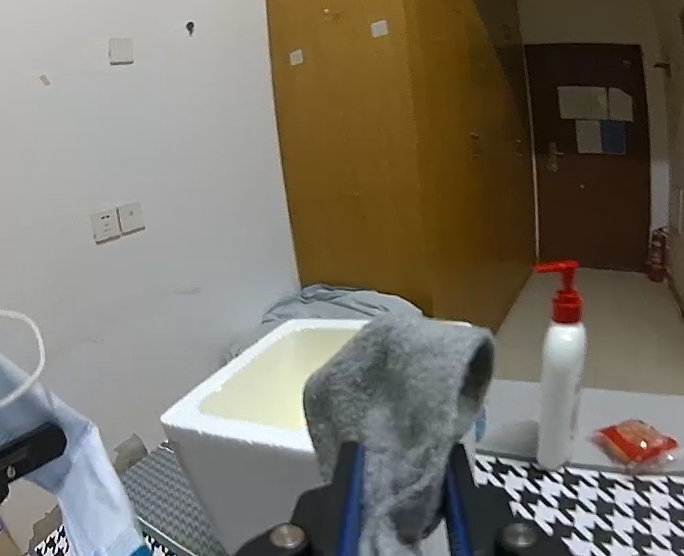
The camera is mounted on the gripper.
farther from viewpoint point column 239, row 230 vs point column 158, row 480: point column 239, row 230
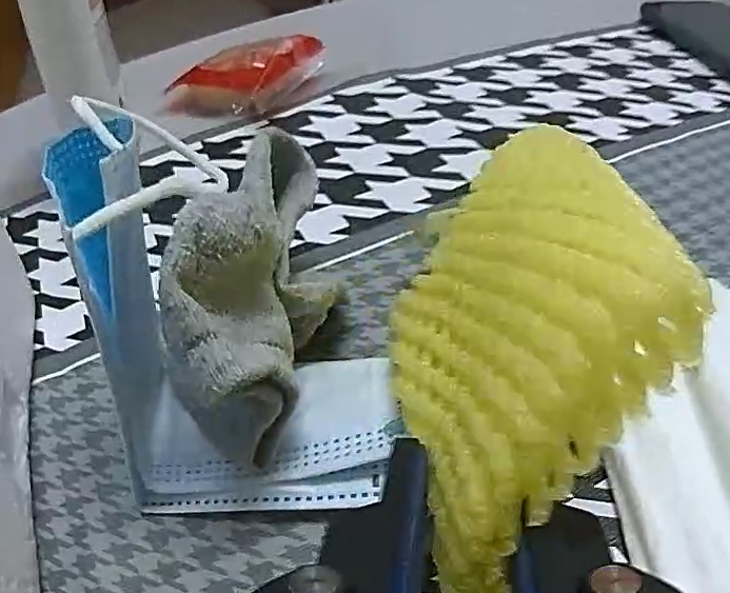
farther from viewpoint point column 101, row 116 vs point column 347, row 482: point column 347, row 482
